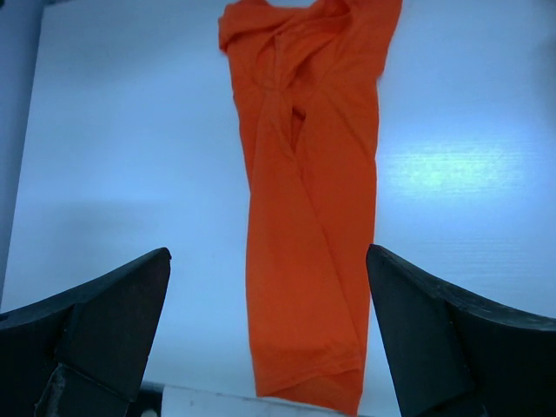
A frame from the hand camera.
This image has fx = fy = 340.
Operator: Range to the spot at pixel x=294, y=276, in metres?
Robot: 0.461 m
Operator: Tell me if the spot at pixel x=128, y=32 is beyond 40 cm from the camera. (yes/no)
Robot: yes
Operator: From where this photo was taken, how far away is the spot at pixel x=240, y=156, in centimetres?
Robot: 52.1 cm
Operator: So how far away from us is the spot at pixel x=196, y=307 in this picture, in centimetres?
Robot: 50.1 cm
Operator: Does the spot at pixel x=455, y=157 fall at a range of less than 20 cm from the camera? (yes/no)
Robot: no
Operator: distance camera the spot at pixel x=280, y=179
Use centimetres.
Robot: 48.1 cm
